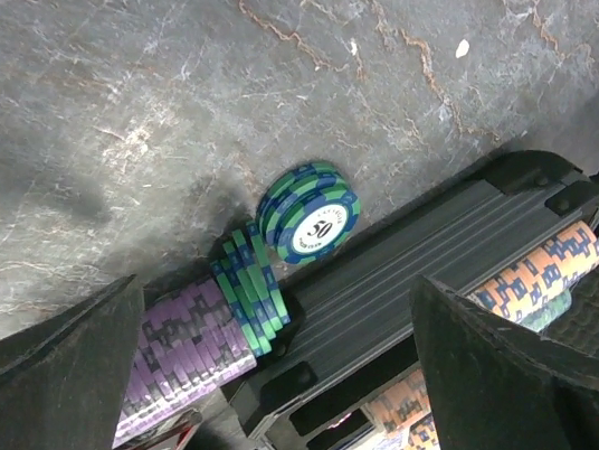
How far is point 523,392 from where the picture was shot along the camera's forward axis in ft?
0.264

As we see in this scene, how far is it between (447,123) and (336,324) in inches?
3.96

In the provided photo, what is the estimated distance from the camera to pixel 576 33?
223mm

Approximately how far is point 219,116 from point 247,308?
66 mm

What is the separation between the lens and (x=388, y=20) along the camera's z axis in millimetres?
156

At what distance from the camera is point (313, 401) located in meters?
0.247

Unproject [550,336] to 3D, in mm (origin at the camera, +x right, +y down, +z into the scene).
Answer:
(214, 95, 418)

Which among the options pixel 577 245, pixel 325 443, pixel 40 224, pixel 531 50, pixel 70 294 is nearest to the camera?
pixel 40 224

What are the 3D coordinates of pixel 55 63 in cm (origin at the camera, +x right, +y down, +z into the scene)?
(-5.6, -3.7, 10.9)

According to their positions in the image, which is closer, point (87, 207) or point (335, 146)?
point (87, 207)

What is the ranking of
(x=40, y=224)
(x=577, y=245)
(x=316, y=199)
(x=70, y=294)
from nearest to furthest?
(x=40, y=224)
(x=70, y=294)
(x=316, y=199)
(x=577, y=245)

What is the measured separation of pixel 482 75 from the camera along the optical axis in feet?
0.673

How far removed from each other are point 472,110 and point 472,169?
4.7cm

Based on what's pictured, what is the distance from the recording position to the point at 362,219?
231 millimetres

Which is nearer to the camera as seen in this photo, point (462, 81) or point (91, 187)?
point (91, 187)

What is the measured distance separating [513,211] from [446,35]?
0.320 feet

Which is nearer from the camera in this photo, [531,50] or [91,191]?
[91,191]

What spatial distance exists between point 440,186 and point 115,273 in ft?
0.543

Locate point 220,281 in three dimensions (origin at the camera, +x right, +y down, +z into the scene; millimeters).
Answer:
(-28, 20, 171)

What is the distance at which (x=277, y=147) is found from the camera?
167mm

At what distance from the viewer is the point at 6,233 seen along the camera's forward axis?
0.131 m

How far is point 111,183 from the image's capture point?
13.9cm
